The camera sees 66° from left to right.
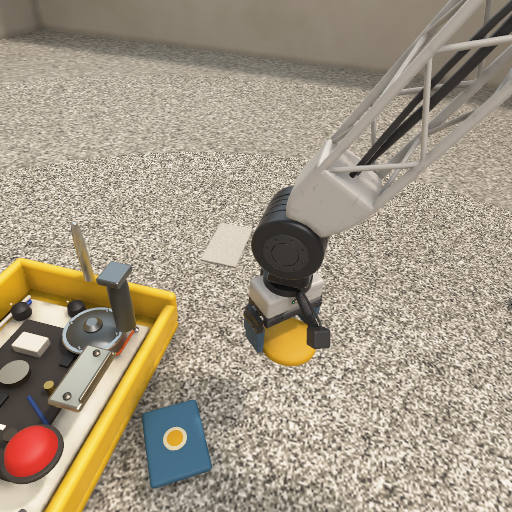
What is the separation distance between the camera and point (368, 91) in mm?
2269

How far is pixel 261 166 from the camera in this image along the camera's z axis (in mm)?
1477

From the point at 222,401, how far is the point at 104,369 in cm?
23.4

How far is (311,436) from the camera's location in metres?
0.70

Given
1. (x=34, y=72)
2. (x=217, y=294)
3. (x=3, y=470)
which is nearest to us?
(x=3, y=470)

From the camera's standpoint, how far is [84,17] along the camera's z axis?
2.82m

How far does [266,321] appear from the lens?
0.55 m

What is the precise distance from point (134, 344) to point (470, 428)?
660 mm

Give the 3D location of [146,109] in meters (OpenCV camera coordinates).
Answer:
(-0.516, -0.690, 1.845)

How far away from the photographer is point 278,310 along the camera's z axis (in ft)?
1.77

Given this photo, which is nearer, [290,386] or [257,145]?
[290,386]

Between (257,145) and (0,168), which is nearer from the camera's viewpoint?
(0,168)

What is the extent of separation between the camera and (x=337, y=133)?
1.437 ft

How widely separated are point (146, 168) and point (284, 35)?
1.74 m

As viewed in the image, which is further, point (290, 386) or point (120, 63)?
point (120, 63)

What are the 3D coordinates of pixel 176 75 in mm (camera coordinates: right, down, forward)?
(-462, -1050, 2277)

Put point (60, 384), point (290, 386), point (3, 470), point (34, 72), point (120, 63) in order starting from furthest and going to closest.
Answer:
point (120, 63), point (34, 72), point (290, 386), point (60, 384), point (3, 470)

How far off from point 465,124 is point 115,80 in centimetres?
221.0

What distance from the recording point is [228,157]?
151.7 centimetres

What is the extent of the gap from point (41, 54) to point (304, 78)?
5.382 feet

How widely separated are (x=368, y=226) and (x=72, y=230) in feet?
2.78

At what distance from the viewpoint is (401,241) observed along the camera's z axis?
3.828ft

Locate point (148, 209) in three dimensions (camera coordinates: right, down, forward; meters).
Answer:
(-0.333, -0.144, 1.213)
